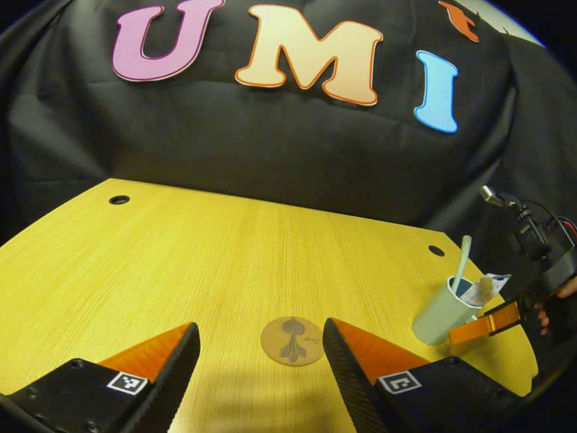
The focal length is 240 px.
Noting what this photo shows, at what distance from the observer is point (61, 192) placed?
45.8 centimetres

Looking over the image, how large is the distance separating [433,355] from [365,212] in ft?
1.557

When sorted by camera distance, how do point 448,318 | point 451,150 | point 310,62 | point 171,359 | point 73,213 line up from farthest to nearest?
point 451,150, point 310,62, point 73,213, point 448,318, point 171,359

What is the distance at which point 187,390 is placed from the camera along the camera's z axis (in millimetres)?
161

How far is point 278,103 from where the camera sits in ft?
1.644

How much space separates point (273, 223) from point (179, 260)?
23.7 cm

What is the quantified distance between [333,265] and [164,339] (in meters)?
0.364

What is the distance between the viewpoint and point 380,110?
0.522 m

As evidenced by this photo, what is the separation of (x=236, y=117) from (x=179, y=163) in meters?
0.197

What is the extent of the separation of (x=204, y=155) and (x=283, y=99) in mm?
247

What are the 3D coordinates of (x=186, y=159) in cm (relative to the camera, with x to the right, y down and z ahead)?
(-25.3, -16.6, 54.8)

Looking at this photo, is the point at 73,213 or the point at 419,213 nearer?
the point at 73,213

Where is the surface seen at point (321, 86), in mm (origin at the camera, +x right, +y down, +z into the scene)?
(87, -349, 488)

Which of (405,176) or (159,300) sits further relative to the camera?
(405,176)

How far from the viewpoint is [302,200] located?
0.629 metres

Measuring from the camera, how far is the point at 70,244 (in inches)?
11.33

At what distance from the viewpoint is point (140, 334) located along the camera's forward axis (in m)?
0.205

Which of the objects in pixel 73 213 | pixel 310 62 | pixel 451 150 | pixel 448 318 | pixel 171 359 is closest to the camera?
pixel 171 359

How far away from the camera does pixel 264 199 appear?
2.038 feet

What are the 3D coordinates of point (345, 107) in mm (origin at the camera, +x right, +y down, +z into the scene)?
(145, -300, 516)

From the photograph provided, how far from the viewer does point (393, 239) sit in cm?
57.7

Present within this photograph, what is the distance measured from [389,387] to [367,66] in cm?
66.2

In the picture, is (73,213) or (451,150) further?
(451,150)
